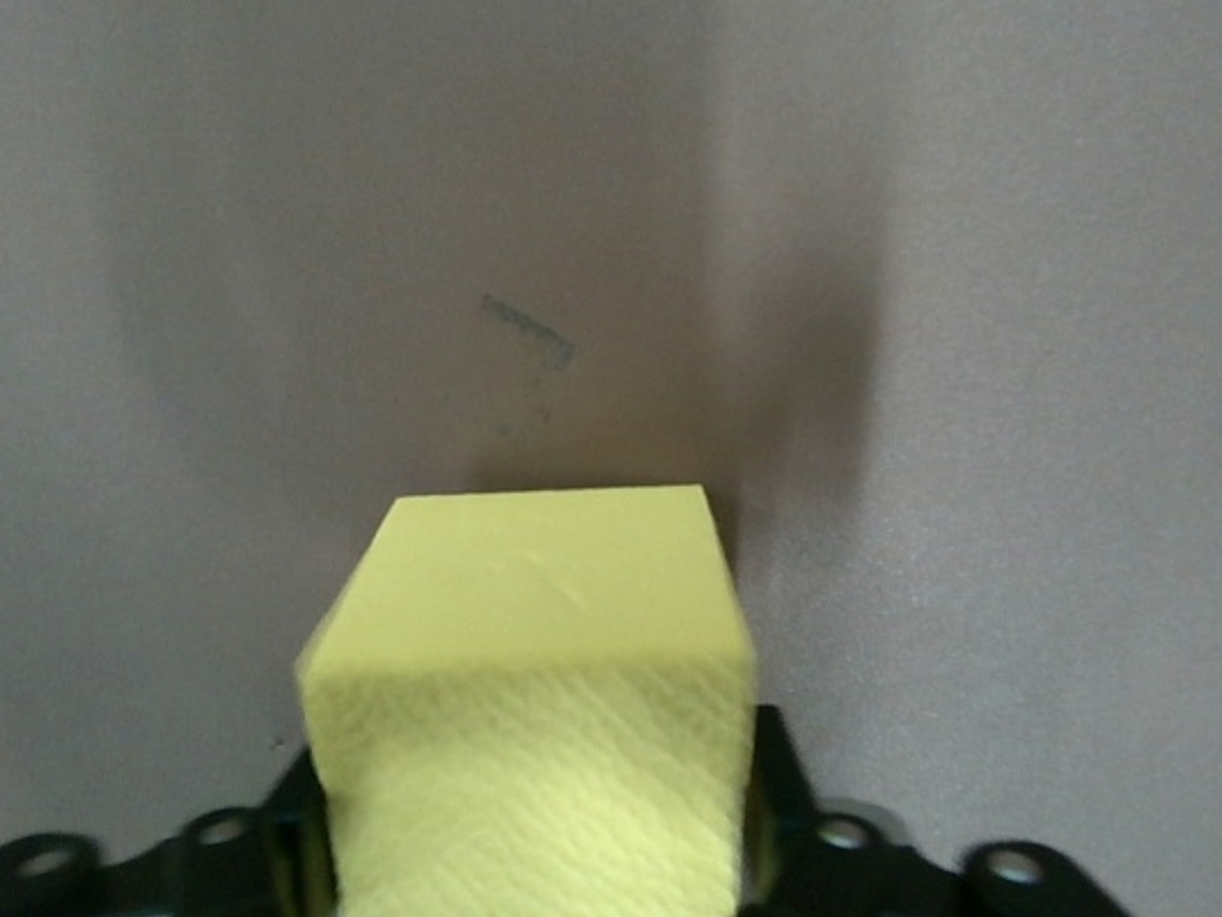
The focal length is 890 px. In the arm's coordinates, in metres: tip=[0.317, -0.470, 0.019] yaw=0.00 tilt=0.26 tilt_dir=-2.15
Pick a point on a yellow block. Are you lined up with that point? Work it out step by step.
Yellow block: at (533, 707)
Going straight down, the gripper lands at: (556, 776)
Gap right in the picture ~ 0.005 m, after correcting for the viewing angle (in raw pixels, the point is left of the landing spot)
Gap up in the picture ~ 0.039 m
Picture right, in the arm's axes = (cos(yaw), sin(yaw)) = (cos(0.00), sin(0.00)) = (1.000, 0.000)
Picture up, in the arm's axes = (-sin(yaw), cos(yaw)) = (0.000, 1.000)
Move = gap right * picture right + gap up * picture up = 0.005 * (1.000, 0.000) + 0.039 * (0.000, 1.000) = (0.005, 0.039) m
New position = tip + move = (0.317, -0.470) + (0.005, 0.039) = (0.322, -0.431) m
Distance to move = sqrt(0.005**2 + 0.039**2) = 0.039 m
Lined up (within 0.02 m)? 0.039 >= 0.02, so no
